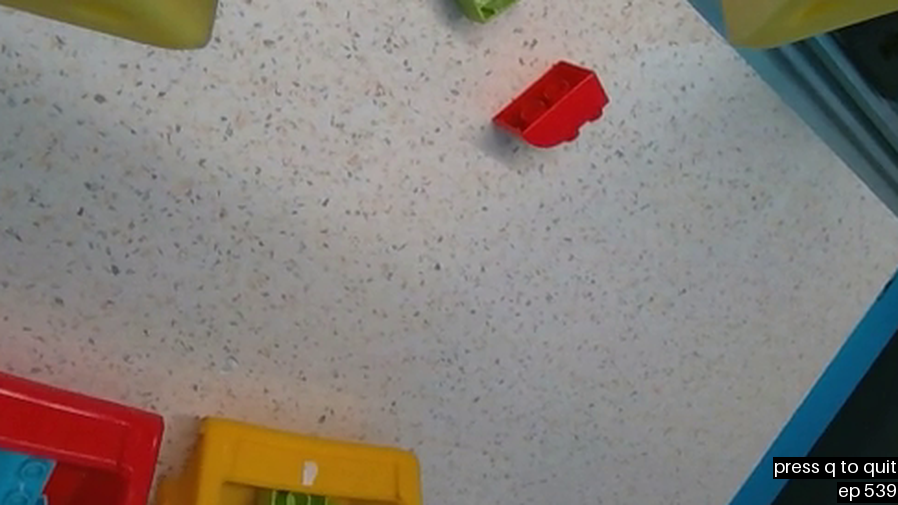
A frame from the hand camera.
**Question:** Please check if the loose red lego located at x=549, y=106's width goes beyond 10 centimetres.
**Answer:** no

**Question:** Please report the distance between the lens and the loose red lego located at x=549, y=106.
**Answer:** approximately 34.6 centimetres

